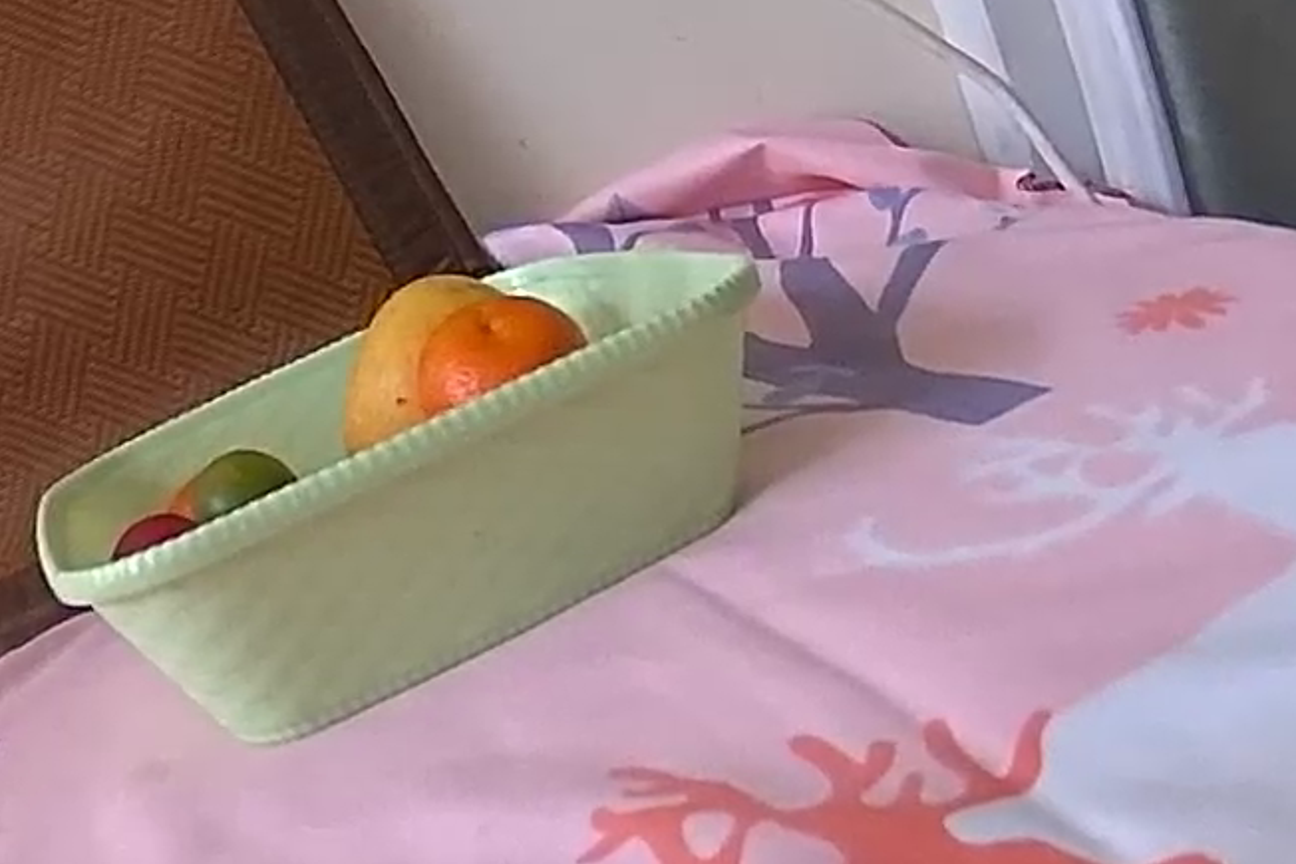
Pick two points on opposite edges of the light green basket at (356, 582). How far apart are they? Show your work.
True size ≈ 14.9 cm
Edges: (122, 632), (742, 339)
Size in pixels = √((742 − 122)² + (632 − 339)²) = 686 px
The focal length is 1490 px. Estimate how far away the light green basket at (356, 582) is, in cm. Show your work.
Distance = focal length × true size ÷ size in pixels = 1490 × 14.9 ÷ 686 = 32.4 cm
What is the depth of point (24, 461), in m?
0.58
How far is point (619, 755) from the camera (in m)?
0.26
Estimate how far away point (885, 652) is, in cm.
25.6
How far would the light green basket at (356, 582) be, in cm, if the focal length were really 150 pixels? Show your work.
Distance = focal length × true size ÷ size in pixels = 150 × 14.9 ÷ 686 = 3.3 cm
